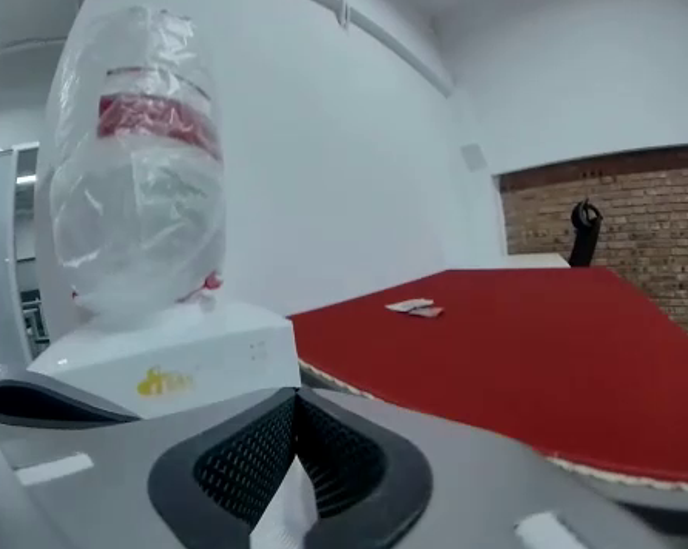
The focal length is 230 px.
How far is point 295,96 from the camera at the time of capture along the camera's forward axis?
23.62 inches

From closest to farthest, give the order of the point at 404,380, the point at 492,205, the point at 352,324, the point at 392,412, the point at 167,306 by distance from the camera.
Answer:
the point at 392,412 < the point at 167,306 < the point at 404,380 < the point at 352,324 < the point at 492,205

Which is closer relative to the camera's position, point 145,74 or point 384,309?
point 145,74

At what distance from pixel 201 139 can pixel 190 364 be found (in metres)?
0.259

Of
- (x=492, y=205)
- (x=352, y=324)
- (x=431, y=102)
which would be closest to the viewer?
(x=352, y=324)

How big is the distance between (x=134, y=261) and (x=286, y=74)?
735mm

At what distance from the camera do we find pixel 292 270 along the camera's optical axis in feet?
1.968

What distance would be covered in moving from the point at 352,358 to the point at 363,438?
0.932 ft

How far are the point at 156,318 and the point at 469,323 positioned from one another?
0.506 m

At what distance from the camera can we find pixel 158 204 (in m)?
0.182

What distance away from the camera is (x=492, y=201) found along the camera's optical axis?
5.425 ft

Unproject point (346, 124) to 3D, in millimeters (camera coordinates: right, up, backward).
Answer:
(24, 537, -751)

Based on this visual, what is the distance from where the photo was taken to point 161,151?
0.587 ft

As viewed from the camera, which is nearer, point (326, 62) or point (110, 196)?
point (110, 196)

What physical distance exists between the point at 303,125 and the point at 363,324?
59.2 cm

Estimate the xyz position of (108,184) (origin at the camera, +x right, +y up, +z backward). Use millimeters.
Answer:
(-226, 90, -147)

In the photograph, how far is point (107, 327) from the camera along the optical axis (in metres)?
0.172

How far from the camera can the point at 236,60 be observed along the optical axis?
462mm

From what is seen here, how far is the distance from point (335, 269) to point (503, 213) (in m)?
1.763

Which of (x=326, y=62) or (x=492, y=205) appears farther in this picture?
(x=492, y=205)

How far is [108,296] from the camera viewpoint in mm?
167

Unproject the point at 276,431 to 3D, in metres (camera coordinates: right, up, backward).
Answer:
(-0.025, -0.064, -0.082)

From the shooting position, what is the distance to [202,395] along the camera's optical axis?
17.9 centimetres
